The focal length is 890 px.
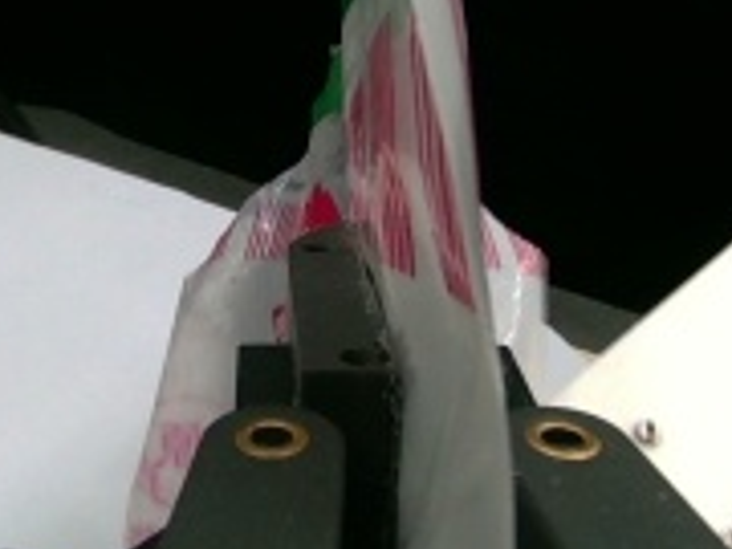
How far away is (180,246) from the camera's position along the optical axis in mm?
551

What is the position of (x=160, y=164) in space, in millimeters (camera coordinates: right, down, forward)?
(-417, -222, 1748)

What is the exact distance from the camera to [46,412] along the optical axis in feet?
1.367

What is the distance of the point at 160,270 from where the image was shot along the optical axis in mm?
526

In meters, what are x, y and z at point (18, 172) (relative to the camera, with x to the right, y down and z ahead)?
(-0.238, -0.069, 0.582)

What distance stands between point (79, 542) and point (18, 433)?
0.227 feet

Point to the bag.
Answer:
(400, 160)

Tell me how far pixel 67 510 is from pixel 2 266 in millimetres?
184

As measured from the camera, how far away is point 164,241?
55.0 centimetres

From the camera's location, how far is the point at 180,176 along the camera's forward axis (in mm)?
1720

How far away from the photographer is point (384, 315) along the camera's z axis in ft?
0.307

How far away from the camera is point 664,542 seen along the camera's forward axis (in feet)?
0.209

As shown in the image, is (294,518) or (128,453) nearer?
(294,518)

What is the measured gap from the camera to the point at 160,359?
0.463 metres

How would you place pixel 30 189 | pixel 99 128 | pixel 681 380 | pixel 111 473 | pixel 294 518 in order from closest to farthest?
pixel 294 518 → pixel 681 380 → pixel 111 473 → pixel 30 189 → pixel 99 128

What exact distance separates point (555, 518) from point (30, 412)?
39.3 cm

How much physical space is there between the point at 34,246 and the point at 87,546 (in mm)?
224

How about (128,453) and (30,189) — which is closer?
(128,453)
